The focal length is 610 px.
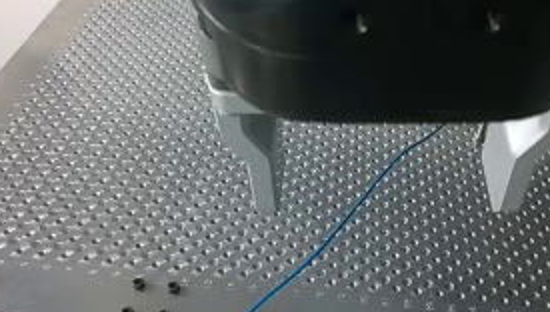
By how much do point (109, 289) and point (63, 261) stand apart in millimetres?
54

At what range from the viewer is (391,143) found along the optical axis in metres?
0.710

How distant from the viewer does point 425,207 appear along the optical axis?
628 millimetres

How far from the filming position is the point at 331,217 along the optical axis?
0.612 metres

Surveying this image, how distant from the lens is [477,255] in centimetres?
57.9

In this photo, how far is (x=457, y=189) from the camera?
652 mm

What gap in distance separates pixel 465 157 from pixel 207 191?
0.300m

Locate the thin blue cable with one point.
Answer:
(339, 227)

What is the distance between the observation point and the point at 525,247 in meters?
0.589

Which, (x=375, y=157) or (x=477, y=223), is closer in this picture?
(x=477, y=223)

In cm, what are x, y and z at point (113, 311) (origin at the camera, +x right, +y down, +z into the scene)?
(-13.4, 12.9, 52.0)

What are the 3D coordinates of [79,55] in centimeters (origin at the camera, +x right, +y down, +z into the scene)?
(-25.1, -13.0, 82.3)

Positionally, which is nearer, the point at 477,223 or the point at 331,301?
the point at 331,301

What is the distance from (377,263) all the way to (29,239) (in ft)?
1.049

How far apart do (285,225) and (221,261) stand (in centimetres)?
7.5

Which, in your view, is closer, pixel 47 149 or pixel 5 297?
pixel 5 297

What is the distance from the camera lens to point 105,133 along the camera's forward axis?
702mm

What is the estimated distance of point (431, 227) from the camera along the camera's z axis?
1.988 feet
